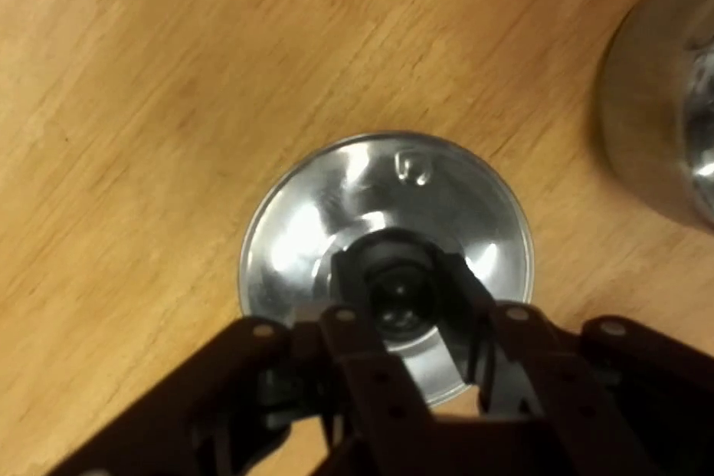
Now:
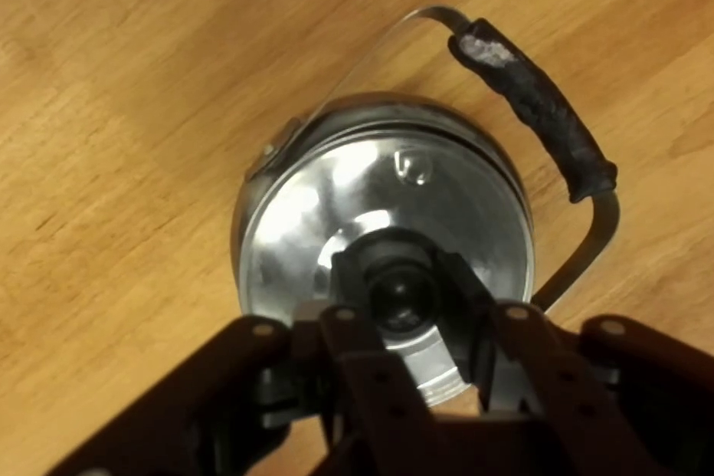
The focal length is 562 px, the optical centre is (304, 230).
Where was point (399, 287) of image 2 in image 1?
moved
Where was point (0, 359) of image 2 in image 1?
hidden
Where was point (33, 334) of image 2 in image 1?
hidden
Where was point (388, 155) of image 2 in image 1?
moved
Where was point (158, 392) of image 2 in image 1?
on the gripper
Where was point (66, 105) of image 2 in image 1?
[385, 39]
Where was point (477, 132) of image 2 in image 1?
moved
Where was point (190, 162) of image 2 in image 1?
[523, 69]
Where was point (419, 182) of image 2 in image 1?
moved
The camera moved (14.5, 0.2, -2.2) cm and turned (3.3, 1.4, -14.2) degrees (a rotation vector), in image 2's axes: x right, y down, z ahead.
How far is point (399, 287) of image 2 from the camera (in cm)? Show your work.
Match in image 1: it moved, so can't triangulate
Estimated depth ≈ 16.6 cm
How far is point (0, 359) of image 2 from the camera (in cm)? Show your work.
Match in image 1: hidden, so can't triangulate
Estimated depth ≈ 27.2 cm
